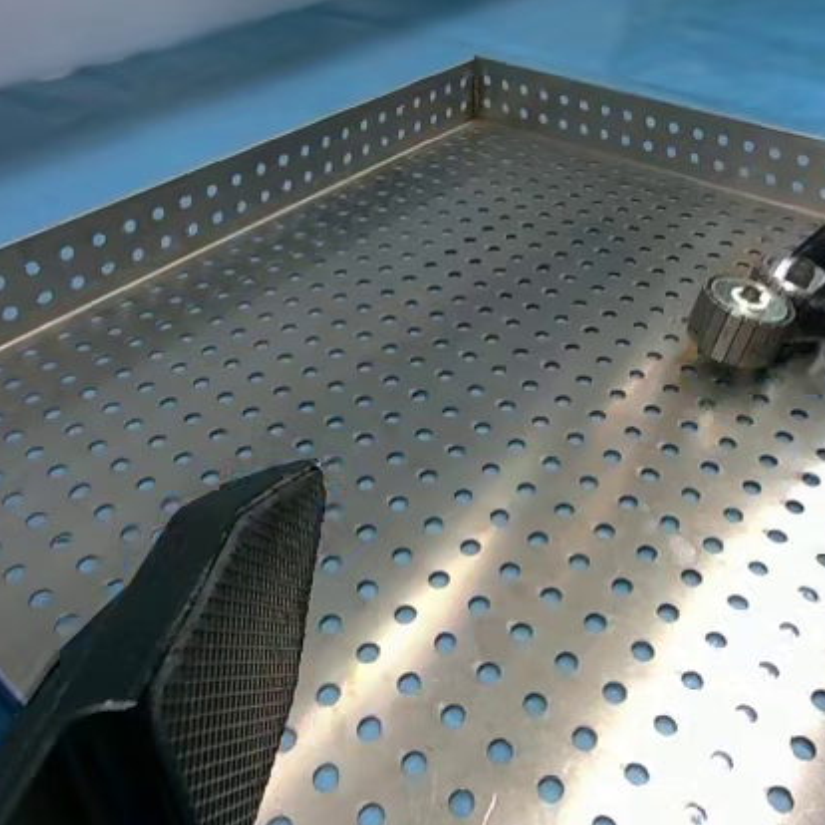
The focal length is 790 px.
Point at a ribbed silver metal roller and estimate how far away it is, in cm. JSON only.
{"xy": [738, 321], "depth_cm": 29.4}
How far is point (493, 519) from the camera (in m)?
0.26
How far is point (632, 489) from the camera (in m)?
0.27
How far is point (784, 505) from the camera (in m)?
0.26
